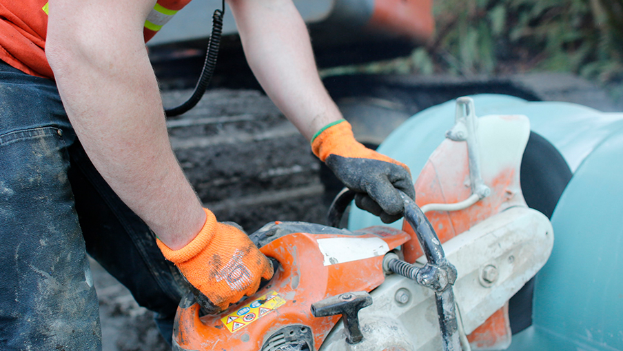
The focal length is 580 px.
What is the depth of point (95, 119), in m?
0.720
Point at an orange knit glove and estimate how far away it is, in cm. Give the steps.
Location: (220, 264)
Edges: (157, 240), (260, 283)
Span in pixels = sqrt((260 - 157)**2 + (283 - 240)**2) = 112 px
Physical span ~ 16.6 cm
Distance from the camera = focal length * physical span / span in pixels = 580 * 16.6 / 112 = 86.0 cm
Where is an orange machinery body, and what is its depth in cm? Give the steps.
Location: (283, 300)
Edges: (184, 348), (403, 232)
Span in pixels = sqrt((403 - 184)**2 + (348 - 232)**2) = 248 px
Physical span ~ 38.5 cm
Distance from the camera = focal length * physical span / span in pixels = 580 * 38.5 / 248 = 90.0 cm
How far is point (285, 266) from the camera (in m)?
0.941
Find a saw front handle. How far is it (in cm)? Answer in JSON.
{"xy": [441, 288], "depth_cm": 84.7}
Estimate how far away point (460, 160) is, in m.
1.059
